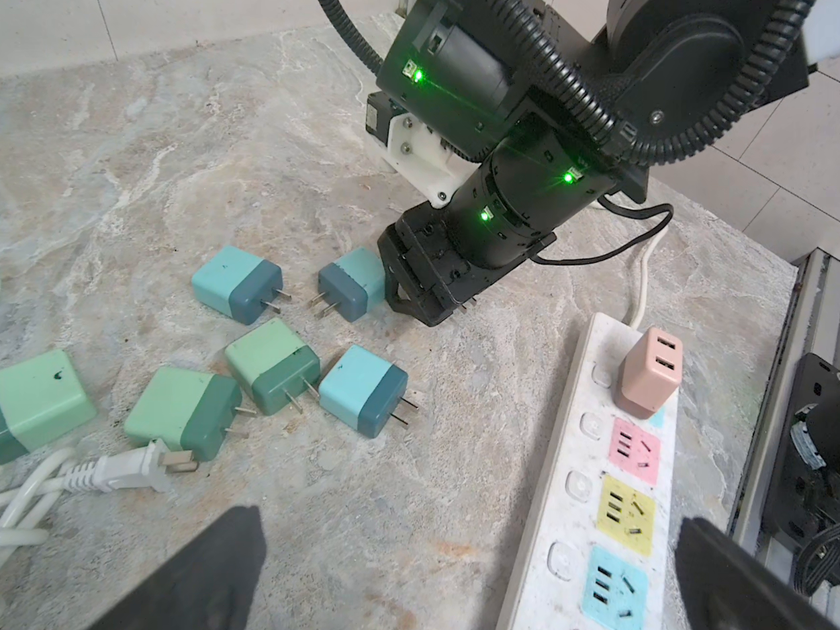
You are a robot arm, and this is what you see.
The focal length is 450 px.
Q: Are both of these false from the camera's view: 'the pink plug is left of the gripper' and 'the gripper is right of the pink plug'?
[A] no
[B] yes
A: [B]
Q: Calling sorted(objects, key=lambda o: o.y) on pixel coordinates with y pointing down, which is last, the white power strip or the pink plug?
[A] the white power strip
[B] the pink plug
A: [A]
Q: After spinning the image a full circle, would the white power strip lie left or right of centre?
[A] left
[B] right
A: [B]
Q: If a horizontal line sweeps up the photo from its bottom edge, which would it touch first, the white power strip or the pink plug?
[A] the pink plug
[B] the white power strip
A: [B]
